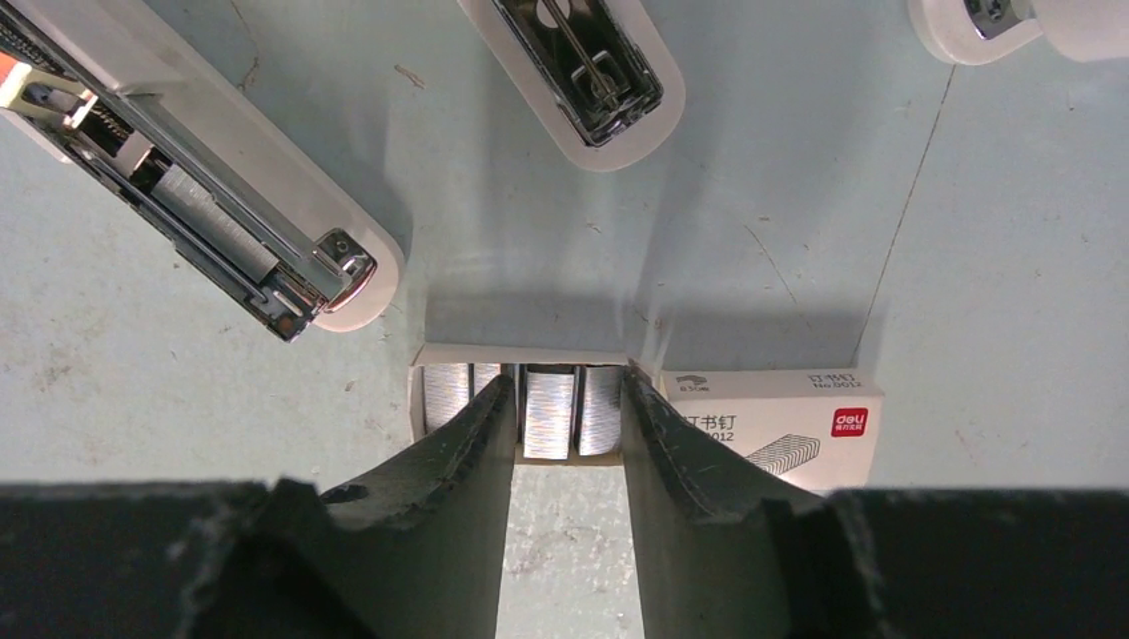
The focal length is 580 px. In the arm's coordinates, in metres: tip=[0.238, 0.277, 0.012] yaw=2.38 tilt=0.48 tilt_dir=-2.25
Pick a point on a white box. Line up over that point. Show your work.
White box: at (798, 418)
Going straight down, the gripper lands at: (566, 389)
Error right in the image ≈ 0.058 m
Error up in the image ≈ -0.004 m
Image right, in the arm's axes = (cos(yaw), sin(yaw)) = (cos(2.38), sin(2.38)) = (-0.724, 0.690)
Image up, in the arm's axes = (-sin(yaw), cos(yaw)) = (-0.690, -0.724)
Move = error right × image right + error up × image up = 0.058 × (-0.724, 0.690) + (-0.004) × (-0.690, -0.724) = (-0.039, 0.043) m
New position = tip + move = (0.238, 0.277) + (-0.039, 0.043) = (0.199, 0.320) m
Distance to move = √((-0.039)² + 0.043²) = 0.058 m
Lined up already (within 0.02 m)? 0.058 ≥ 0.02, so no
